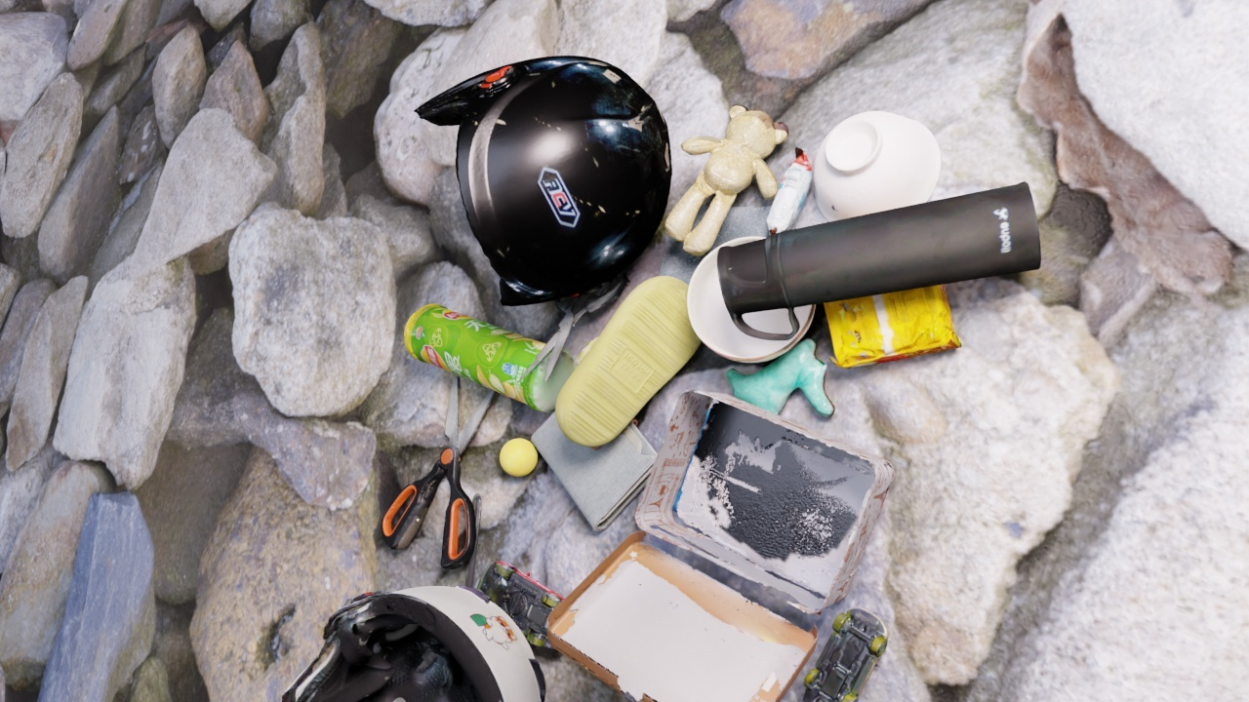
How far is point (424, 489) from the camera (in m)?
1.002
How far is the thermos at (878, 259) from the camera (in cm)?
72.7
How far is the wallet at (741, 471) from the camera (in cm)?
80.9
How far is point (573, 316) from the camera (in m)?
0.923
